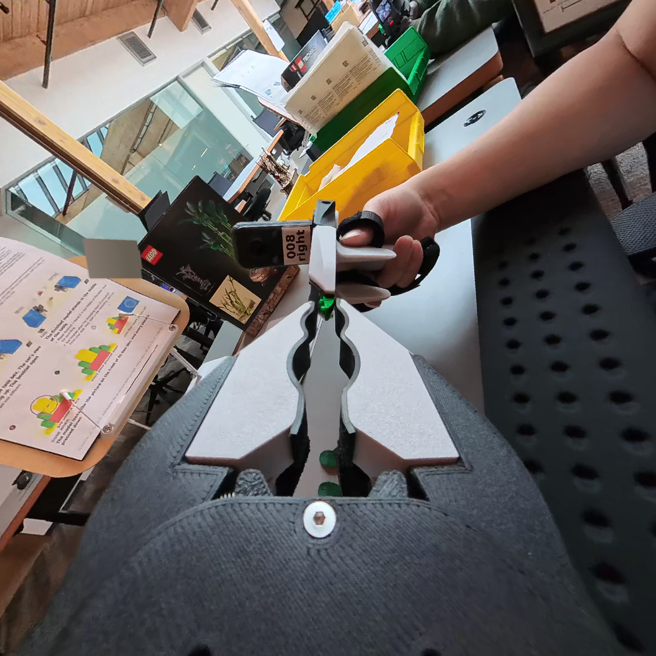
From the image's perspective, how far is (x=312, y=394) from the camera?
0.37 metres

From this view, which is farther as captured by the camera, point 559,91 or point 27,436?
point 27,436

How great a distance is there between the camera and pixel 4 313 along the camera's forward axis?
43.5 centimetres

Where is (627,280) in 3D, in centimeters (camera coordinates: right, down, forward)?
(20.6, -3.3, 18.9)

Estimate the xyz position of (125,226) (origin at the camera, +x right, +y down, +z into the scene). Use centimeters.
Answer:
(-283.3, -142.0, 385.8)

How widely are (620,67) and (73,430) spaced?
750mm

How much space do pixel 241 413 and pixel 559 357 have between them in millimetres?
213

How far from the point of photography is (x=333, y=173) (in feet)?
1.91

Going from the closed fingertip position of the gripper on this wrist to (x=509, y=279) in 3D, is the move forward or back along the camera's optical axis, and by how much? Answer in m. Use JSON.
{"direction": "forward", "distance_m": 0.091}

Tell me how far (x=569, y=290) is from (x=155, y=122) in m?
6.40

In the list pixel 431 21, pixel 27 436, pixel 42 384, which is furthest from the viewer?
pixel 431 21

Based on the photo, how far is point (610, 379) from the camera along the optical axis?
16.4cm

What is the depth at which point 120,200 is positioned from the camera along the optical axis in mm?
2761

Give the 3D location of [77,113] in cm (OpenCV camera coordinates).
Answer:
(-338.4, -289.9, 371.6)

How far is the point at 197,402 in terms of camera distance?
7.8 cm

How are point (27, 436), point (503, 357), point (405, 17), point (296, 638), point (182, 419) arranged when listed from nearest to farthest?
1. point (296, 638)
2. point (182, 419)
3. point (503, 357)
4. point (27, 436)
5. point (405, 17)

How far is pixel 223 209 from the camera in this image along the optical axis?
1.740 ft

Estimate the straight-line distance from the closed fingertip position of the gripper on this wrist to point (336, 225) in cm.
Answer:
8.9

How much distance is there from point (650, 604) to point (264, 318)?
57.3 cm

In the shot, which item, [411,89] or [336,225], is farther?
[411,89]

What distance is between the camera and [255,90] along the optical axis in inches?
45.20

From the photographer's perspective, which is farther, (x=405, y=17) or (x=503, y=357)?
(x=405, y=17)

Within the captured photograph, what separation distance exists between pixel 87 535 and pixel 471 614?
6.7 centimetres

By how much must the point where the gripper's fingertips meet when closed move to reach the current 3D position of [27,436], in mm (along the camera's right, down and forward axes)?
(-433, 171, 245)

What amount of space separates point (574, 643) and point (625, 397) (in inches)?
7.05

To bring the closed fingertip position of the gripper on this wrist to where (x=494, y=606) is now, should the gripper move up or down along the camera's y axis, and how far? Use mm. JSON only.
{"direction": "down", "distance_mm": 55}

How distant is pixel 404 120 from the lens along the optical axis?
21.65 inches
